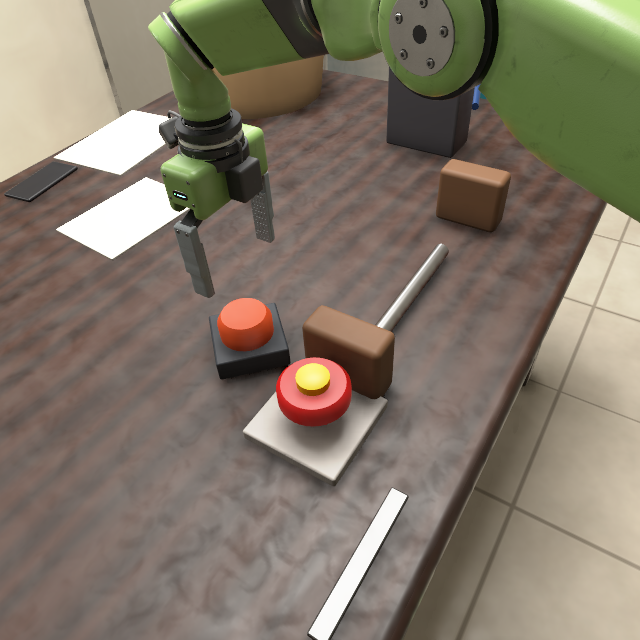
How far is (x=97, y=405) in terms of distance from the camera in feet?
2.18

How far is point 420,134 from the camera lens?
1042mm

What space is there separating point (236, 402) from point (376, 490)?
19.7 cm

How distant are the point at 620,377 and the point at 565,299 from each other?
0.34 m

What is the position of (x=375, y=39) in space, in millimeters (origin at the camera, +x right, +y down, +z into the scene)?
(31, -158, 310)

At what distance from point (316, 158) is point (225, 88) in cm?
58.6

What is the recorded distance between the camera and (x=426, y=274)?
77.6 cm

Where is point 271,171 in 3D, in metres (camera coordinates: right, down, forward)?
(-0.092, -0.280, 1.042)

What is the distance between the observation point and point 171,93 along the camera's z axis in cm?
133.4

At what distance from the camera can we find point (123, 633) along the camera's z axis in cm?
48.2

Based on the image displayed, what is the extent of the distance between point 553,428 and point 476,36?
1.39 meters

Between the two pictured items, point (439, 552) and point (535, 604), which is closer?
point (439, 552)

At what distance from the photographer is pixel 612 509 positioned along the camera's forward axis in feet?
4.27

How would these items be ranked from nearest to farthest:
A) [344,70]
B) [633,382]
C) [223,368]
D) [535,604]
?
1. [223,368]
2. [535,604]
3. [633,382]
4. [344,70]

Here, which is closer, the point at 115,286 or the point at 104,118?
the point at 115,286

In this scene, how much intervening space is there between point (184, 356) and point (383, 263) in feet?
1.06

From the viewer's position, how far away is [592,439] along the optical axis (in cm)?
143.8

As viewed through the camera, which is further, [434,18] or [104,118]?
[104,118]

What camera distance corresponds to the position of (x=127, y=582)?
1.683 ft

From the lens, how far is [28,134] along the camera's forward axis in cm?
241.7

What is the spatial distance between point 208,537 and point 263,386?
191 millimetres

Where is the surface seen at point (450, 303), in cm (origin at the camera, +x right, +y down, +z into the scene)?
(17.9, -2.3, 75.9)

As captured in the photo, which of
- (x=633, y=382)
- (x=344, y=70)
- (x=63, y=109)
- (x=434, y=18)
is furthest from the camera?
(x=63, y=109)
